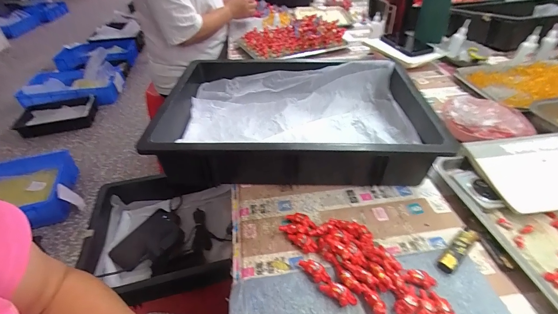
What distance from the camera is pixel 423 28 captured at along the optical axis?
85.8cm

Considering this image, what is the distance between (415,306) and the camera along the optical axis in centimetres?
30.3

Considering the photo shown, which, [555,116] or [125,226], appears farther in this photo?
[125,226]

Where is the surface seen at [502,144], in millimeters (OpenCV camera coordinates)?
(378, -22, 477)

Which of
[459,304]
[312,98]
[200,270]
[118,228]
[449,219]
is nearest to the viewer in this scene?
[459,304]

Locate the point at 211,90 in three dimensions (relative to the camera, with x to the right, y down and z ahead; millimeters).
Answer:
(-151, -149, 634)

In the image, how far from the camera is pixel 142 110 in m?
2.165

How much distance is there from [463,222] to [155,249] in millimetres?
568

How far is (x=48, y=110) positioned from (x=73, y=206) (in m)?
1.127

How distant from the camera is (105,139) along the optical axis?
178.3 cm

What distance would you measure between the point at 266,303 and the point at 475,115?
0.435 m

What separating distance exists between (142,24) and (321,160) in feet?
3.929

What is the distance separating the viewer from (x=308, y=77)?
608 mm

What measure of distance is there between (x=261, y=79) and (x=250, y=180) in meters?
0.268

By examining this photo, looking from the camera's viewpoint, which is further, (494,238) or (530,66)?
(530,66)

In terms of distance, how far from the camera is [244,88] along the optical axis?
62.5 cm

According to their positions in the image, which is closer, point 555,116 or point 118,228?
point 555,116

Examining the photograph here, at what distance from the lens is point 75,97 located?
7.055 ft

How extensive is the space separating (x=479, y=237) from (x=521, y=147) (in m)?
0.210

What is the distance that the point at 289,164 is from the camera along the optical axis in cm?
41.7

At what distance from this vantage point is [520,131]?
0.493 metres

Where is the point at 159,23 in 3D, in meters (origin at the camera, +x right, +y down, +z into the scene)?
(-0.463, -0.515, 1.093)

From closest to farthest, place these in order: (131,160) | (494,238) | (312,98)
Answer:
(494,238), (312,98), (131,160)
